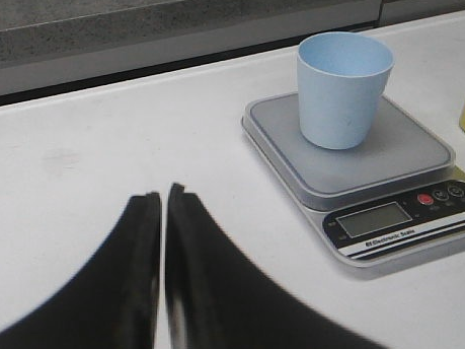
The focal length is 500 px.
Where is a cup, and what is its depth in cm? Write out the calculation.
Pixel: (332, 124)
Edges: (315, 143), (353, 33)
Span in pixels = √((353 − 315)² + (143 − 33)²) = 116 px
Physical span ≈ 10.1 cm
Distance = focal length × physical span / span in pixels = 500 × 10.1 / 116 = 43.5 cm
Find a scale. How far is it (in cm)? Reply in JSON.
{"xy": [386, 199], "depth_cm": 40.8}
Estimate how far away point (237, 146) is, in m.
0.51
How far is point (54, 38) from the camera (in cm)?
56.9
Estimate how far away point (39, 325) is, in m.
0.06
